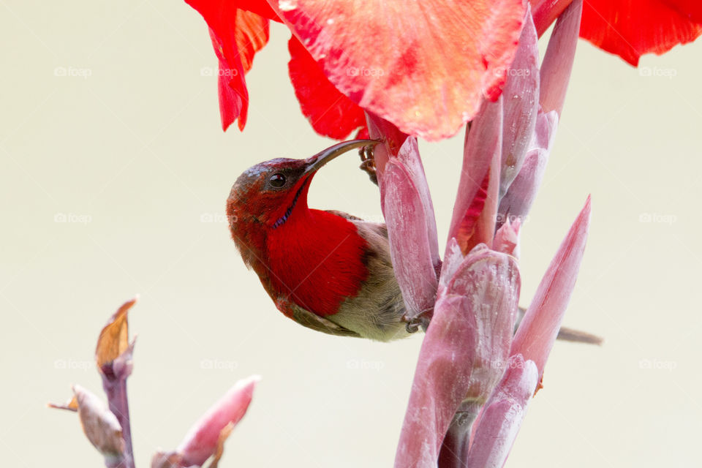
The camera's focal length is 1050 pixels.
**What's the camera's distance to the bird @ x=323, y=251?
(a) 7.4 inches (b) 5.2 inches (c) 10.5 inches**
c

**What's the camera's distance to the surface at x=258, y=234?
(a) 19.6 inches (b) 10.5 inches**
b

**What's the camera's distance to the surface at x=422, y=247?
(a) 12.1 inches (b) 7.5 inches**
b

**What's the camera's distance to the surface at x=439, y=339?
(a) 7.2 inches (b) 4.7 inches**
a

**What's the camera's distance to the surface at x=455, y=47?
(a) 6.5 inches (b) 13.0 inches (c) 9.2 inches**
a

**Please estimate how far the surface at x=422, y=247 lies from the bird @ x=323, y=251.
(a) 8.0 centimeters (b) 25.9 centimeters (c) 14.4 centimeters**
a

